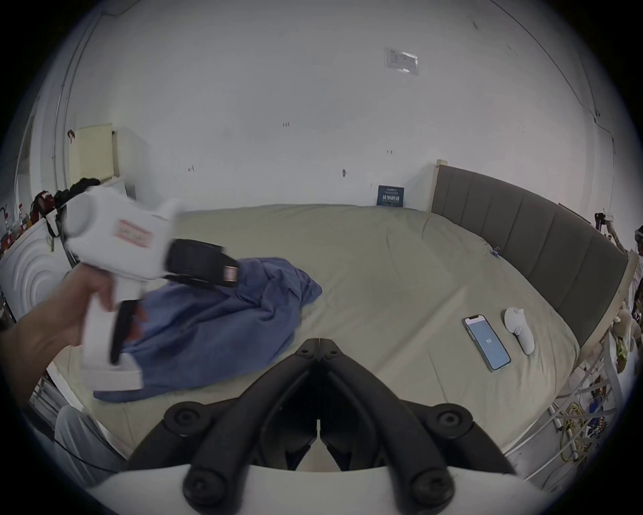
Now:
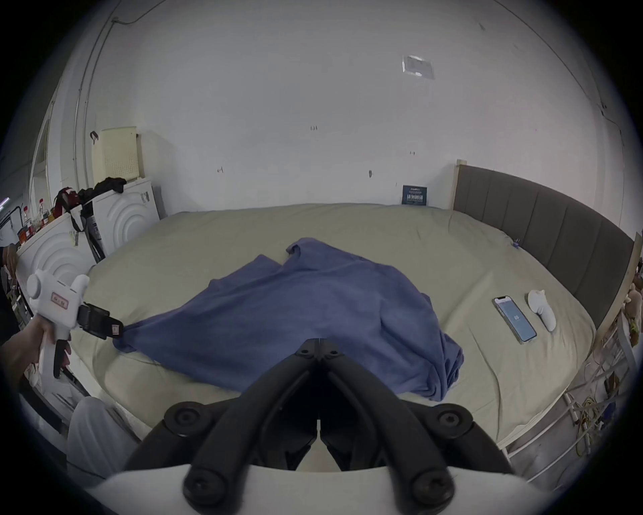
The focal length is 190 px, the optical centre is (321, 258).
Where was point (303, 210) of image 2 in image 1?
[271, 212]
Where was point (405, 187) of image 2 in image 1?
[381, 187]
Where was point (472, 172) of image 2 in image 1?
[453, 173]
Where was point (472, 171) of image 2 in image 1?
[452, 172]
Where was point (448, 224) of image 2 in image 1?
[423, 229]
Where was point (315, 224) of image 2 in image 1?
[279, 229]
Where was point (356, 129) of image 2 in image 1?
[331, 127]
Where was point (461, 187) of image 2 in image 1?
[440, 188]
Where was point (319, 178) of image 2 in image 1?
[290, 178]
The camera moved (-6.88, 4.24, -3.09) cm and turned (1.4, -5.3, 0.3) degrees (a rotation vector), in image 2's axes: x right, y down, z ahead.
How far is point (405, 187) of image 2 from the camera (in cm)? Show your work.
In image 1: (381, 187)
Lens distortion: too large to triangulate
Estimated depth: about 108.6 cm
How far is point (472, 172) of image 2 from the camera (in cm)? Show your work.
In image 1: (453, 173)
Lens distortion: too large to triangulate
Estimated depth: about 77.3 cm
